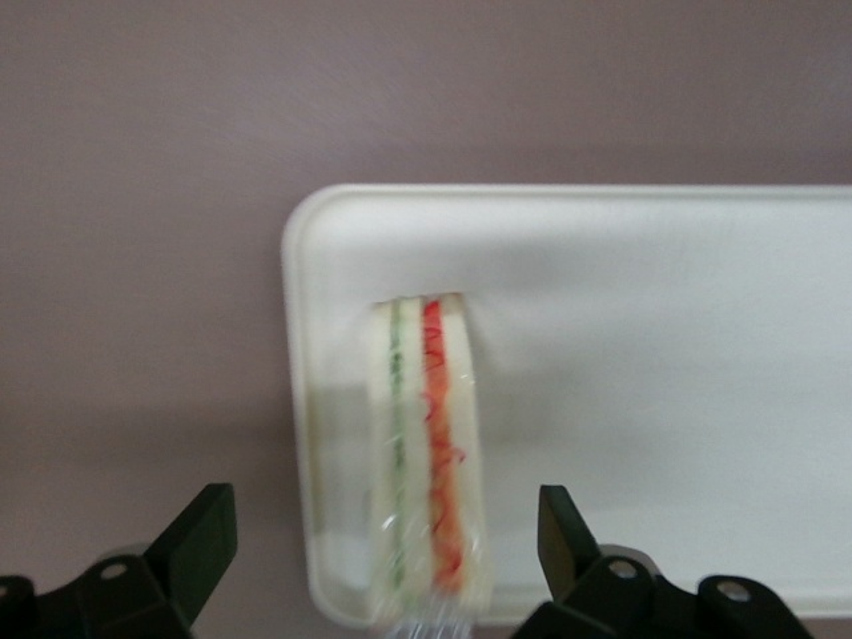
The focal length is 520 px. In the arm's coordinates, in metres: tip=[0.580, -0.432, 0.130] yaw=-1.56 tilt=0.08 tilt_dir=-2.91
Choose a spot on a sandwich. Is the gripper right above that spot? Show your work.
Sandwich: at (429, 454)
Spot straight below the gripper: (399, 393)
Offset right in the picture ≈ 0.014 m
Offset up in the picture ≈ -0.021 m
Picture right, in the arm's axes = (cos(yaw), sin(yaw)) = (cos(-1.56), sin(-1.56)) = (0.011, -1.000)
Picture up, in the arm's axes = (-sin(yaw), cos(yaw)) = (1.000, 0.011)
Move = offset right × picture right + offset up × picture up = 0.014 × (0.011, -1.000) + (-0.021) × (1.000, 0.011) = (-0.021, -0.014) m
Goal = tip + move = (0.580, -0.432) + (-0.021, -0.014) = (0.559, -0.446) m
Length of the move = √((-0.021)² + (-0.014)²) = 0.025 m
Lined up (within 0.02 m)? 0.025 ≥ 0.02, so no
